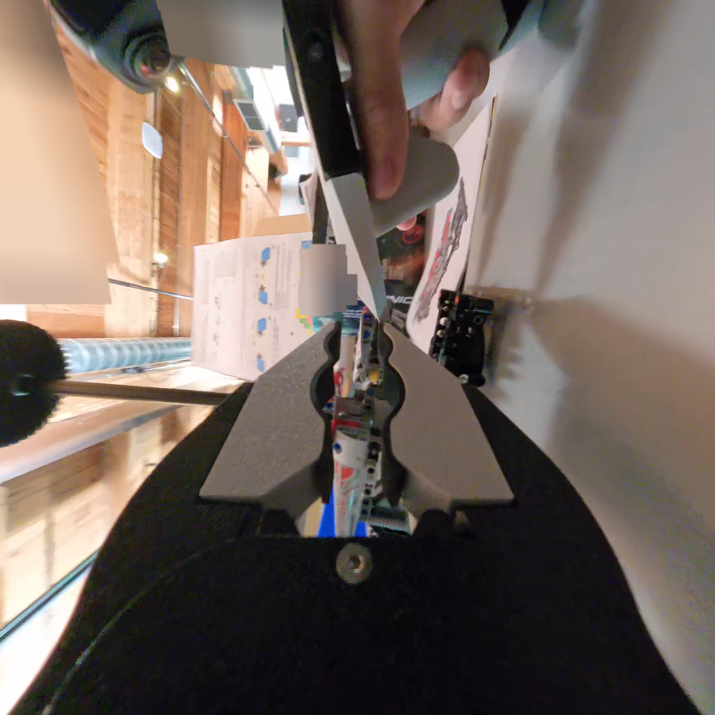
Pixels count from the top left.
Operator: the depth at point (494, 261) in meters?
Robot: Approximately 0.170m
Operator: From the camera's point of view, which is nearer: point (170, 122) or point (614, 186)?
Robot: Point (614, 186)
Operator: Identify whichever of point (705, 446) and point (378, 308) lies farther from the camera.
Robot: Point (378, 308)
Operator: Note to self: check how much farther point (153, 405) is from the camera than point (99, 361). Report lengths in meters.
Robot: Approximately 0.632m
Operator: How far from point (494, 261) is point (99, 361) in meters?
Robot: Approximately 2.817m
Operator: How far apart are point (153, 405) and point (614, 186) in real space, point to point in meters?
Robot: Approximately 3.422m
